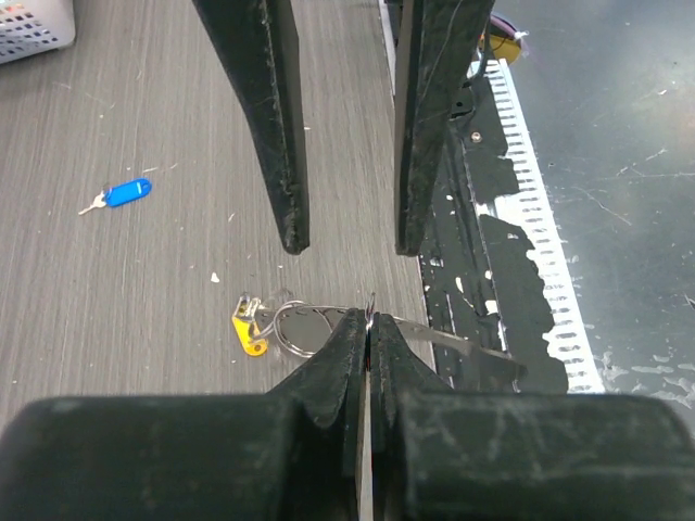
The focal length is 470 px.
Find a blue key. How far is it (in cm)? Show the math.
Position in the image: (131, 190)
Opposite edges: (104, 200), (150, 185)
Apparent span = sqrt((150 - 104)**2 + (200 - 185)**2) = 48 px
Actual span ~ 4.9 cm
Distance from the camera = focal length * actual span / apparent span = 470 * 4.9 / 48 = 48.0 cm
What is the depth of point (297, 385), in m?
0.09
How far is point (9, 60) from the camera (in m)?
0.56
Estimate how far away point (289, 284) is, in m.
0.43
